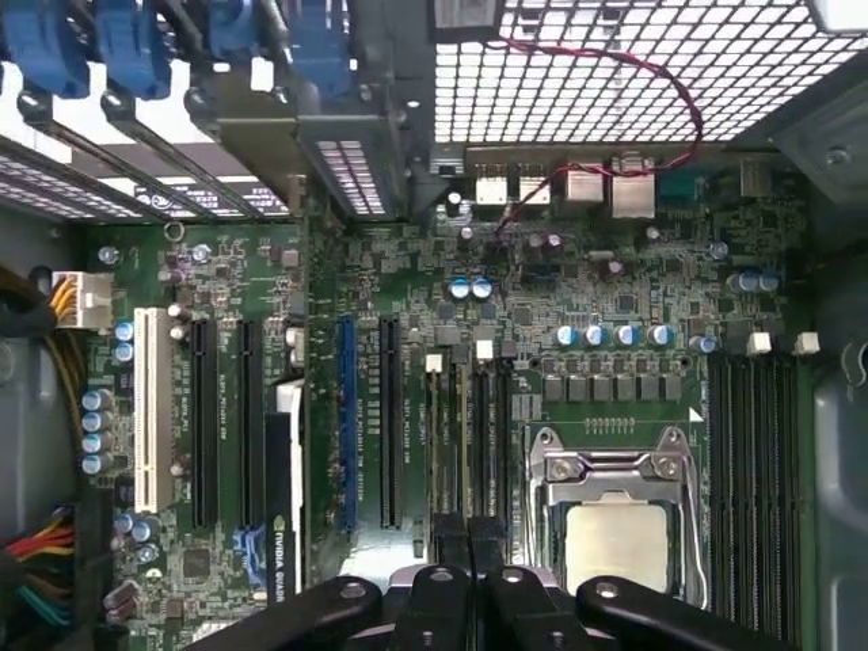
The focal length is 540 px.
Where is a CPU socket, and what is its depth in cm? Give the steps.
Pixel: (617, 529)
Edges: (528, 516), (699, 516)
Size in pixels = 699 - 528 = 171 px
Actual size ≈ 7.4 cm
Distance from the camera = focal length · actual size / size in pixels = 540 · 7.4 / 171 = 23.4 cm
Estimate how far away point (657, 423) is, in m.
0.24
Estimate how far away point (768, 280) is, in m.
0.23
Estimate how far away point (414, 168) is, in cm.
22.2
